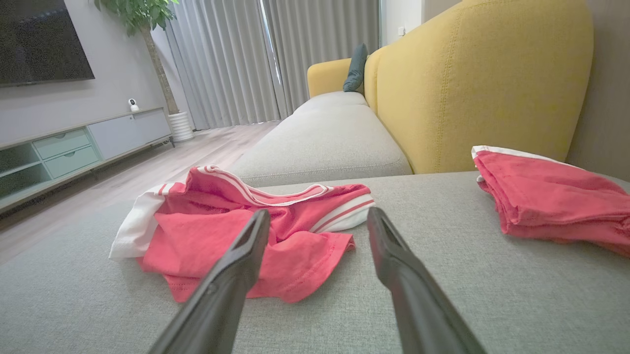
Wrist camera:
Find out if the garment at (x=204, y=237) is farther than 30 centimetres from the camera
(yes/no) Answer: No.
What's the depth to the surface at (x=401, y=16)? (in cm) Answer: 197.5 centimetres.
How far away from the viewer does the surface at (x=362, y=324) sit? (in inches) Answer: 7.6 inches.
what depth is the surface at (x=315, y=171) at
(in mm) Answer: 654 millimetres.
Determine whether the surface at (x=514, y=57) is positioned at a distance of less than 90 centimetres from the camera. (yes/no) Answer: Yes.
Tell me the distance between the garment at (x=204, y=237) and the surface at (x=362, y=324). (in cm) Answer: 16.5 centimetres.
